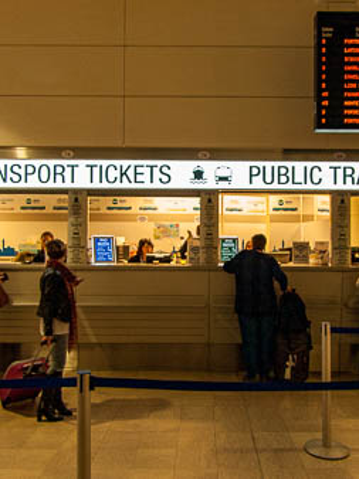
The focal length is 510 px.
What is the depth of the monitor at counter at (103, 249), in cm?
638.3
